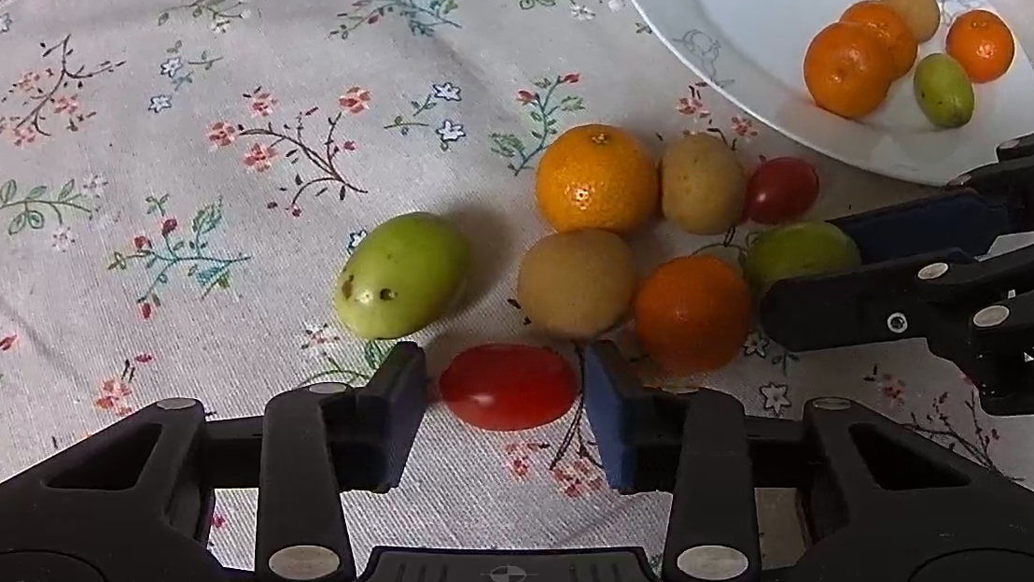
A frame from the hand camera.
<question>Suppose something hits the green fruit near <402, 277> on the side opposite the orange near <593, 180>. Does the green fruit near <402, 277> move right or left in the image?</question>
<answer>Right.</answer>
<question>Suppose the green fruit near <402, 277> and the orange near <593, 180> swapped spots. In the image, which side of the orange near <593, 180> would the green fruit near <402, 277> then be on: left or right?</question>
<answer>Right.</answer>
